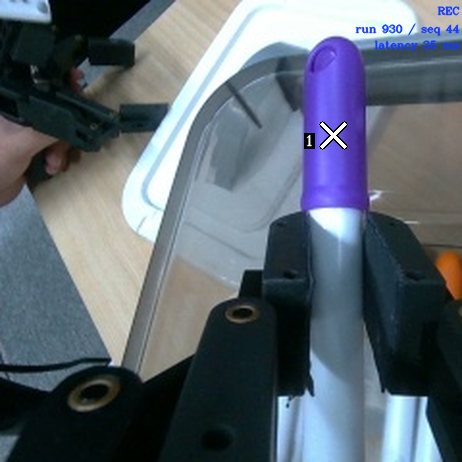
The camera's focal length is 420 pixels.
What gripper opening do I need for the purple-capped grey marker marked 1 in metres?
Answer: 0.016 meters
